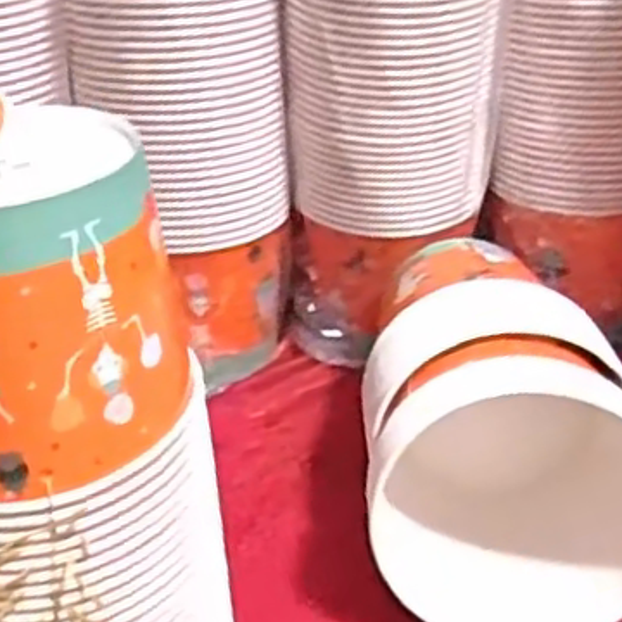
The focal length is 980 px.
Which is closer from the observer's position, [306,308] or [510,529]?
[510,529]

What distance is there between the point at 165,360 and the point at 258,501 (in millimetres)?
281

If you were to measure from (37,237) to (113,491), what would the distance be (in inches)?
4.82

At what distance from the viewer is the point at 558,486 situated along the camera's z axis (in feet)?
2.094

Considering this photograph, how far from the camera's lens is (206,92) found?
746mm

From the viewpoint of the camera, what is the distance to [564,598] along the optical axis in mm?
574

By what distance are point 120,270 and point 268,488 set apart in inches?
13.73

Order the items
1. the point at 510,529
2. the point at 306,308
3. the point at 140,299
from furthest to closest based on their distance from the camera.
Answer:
the point at 306,308
the point at 510,529
the point at 140,299

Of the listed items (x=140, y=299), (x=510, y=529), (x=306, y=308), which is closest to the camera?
(x=140, y=299)

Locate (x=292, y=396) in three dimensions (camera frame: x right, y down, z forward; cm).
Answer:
(-1.5, 7.1, 84.5)

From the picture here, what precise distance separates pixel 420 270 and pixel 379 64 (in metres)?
0.157

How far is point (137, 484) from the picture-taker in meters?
0.478

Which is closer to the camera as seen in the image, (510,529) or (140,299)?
(140,299)

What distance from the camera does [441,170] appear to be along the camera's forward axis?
2.532 ft

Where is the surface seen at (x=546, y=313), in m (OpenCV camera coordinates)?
(0.154, 0.001, 0.642)

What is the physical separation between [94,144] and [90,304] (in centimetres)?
8.9

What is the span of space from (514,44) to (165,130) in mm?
280

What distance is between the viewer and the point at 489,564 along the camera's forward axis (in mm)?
592

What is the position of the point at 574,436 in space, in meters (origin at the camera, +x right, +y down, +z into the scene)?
(0.166, 0.078, 0.629)

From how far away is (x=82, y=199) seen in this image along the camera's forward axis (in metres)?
0.441

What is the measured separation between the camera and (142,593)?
20.18 inches

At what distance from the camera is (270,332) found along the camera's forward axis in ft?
2.795
